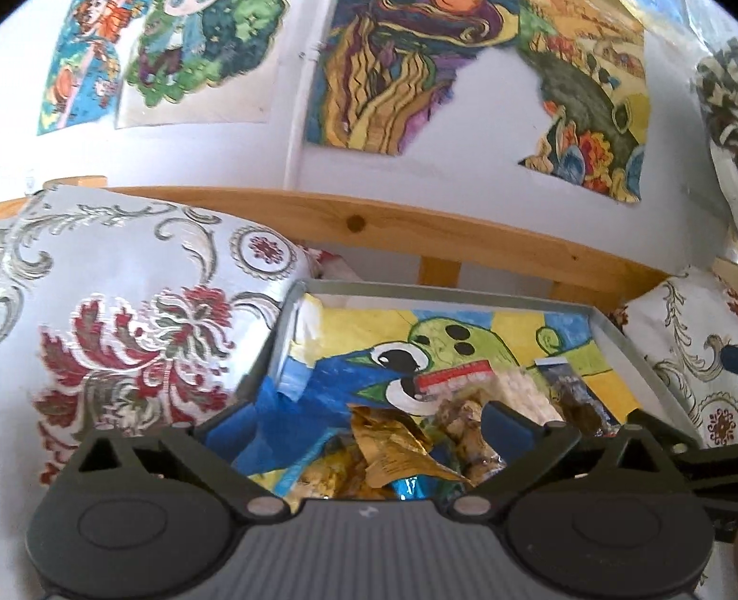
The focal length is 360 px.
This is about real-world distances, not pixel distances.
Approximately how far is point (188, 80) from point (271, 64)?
12.4cm

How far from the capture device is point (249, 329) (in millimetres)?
244

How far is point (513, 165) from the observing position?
0.429m

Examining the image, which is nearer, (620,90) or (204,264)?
(204,264)

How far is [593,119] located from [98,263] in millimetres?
622

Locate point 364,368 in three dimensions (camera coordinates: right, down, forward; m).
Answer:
(-0.003, 0.056, 0.282)

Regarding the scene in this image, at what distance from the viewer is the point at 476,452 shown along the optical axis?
19.3 centimetres

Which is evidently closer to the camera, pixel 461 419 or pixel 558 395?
pixel 461 419

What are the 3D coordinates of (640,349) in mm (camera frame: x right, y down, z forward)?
(301, 50, 301)

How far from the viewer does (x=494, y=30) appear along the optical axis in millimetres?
365

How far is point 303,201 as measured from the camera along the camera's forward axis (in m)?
0.378

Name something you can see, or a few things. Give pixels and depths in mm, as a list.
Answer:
- shallow grey metal tray (618, 342): 317 mm

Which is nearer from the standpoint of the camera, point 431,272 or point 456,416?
point 456,416

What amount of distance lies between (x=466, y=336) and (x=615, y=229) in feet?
1.162

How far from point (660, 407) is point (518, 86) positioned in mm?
433

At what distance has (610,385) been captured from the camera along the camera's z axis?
28.8cm

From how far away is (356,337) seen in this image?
315mm

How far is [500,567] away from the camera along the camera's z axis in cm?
3.7
